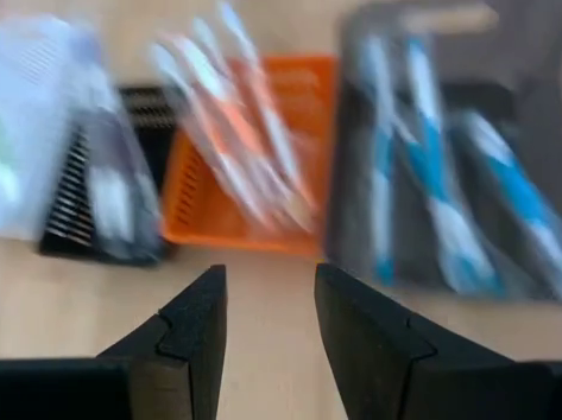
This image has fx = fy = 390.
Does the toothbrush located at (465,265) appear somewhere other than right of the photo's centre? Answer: No.
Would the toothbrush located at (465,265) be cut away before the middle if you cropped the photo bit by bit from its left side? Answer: No.
